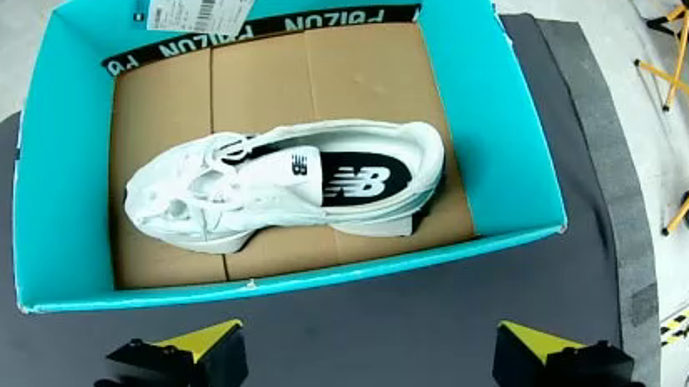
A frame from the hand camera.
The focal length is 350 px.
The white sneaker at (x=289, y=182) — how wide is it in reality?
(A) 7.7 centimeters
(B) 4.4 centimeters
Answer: A
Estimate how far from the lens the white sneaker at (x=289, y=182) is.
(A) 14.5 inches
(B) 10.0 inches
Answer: B
